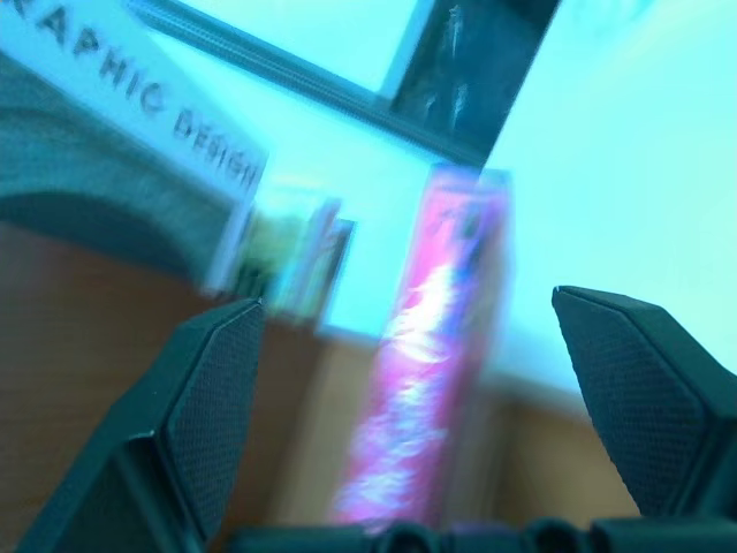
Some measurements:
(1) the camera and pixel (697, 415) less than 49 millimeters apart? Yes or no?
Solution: No.
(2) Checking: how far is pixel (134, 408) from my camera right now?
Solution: 65 millimeters.
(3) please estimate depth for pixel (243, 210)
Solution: 240 millimeters.
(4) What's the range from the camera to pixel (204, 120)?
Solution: 205 millimeters.
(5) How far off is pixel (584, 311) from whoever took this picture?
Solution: 94 millimeters.
